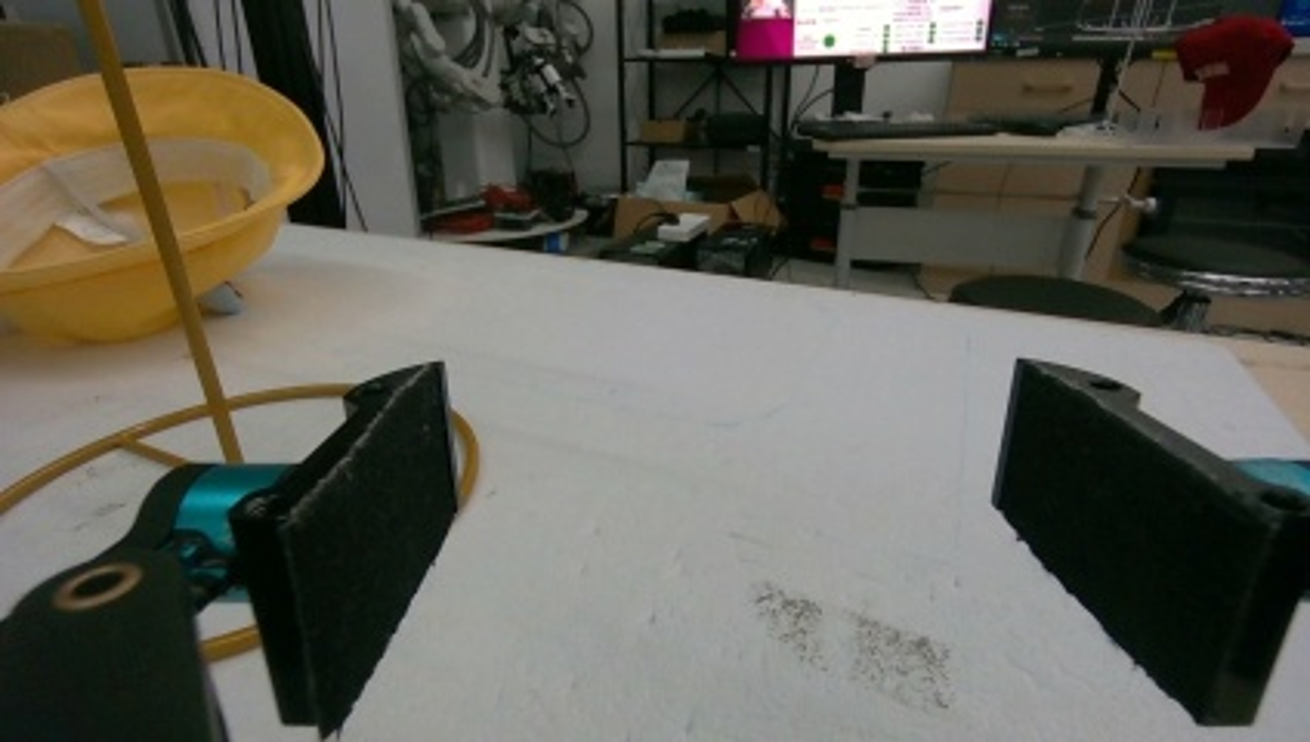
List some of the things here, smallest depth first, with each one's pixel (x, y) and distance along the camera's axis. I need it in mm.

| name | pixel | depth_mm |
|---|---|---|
| white desk | [705, 505] | 224 |
| yellow bowl | [60, 285] | 317 |
| black stool | [1045, 295] | 1138 |
| red cap | [1234, 57] | 1207 |
| black stool | [1203, 270] | 1248 |
| black keyboard | [826, 131] | 1415 |
| black keyboard | [1008, 122] | 1498 |
| white desk | [888, 236] | 1815 |
| wooden cabinet | [1021, 85] | 2143 |
| cardboard box | [724, 199] | 2750 |
| cardboard box | [712, 41] | 2982 |
| cardboard box | [650, 131] | 3042 |
| black metal shelf | [773, 94] | 3057 |

